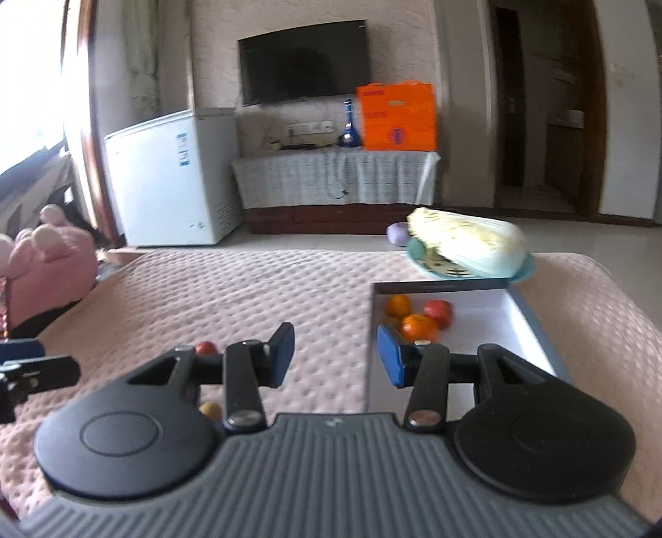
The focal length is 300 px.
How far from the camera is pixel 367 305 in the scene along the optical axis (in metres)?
0.400

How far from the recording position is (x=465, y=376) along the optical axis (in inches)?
3.21

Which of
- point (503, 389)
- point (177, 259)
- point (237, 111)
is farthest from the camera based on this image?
point (237, 111)

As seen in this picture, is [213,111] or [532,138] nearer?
[213,111]

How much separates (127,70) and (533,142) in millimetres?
4064

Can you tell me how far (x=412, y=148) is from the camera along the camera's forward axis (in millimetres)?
1616

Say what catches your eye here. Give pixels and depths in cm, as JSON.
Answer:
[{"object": "tray", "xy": [534, 320], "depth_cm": 26.7}]

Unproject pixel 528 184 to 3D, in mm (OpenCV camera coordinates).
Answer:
(2163, -784, 2917)

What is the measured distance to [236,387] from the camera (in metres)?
0.066

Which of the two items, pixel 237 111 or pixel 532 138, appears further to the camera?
pixel 532 138

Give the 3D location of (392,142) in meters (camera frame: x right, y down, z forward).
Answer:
(0.313, -0.625, 1.637)

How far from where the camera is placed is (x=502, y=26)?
2228 millimetres

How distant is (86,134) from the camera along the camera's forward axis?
1598mm

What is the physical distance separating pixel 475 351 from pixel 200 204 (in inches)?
70.56

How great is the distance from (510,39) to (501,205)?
6.507 ft

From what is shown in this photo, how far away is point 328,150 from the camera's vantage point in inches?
71.10

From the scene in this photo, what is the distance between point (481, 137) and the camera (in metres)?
1.831

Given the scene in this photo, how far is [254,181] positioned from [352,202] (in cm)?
63.9
